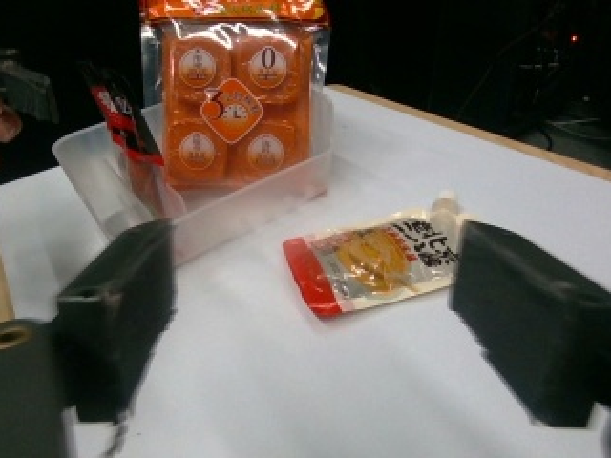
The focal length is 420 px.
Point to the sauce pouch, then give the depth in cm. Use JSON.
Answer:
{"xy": [380, 262], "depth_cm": 31.7}

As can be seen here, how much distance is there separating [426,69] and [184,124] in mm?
1403

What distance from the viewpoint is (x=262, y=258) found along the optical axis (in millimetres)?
355

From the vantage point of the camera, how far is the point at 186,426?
24.0cm

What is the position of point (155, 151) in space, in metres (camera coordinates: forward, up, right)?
(0.299, 0.057, -0.111)

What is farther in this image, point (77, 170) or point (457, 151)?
point (457, 151)

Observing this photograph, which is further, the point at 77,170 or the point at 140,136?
the point at 77,170

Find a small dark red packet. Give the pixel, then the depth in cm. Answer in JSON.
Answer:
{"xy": [119, 119], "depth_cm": 30.8}

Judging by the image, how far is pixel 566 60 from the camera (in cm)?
172.4

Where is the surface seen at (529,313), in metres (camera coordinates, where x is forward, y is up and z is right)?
(0.074, -0.015, 0.038)

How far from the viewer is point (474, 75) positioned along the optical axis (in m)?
1.498

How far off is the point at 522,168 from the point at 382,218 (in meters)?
0.171

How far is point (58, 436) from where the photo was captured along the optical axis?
0.141 feet

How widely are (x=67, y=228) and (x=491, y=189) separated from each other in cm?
42.4

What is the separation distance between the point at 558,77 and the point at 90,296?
208.8 centimetres

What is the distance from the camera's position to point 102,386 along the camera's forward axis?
67mm

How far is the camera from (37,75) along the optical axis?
225mm

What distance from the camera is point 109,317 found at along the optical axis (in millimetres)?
63

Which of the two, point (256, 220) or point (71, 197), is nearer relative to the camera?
point (256, 220)
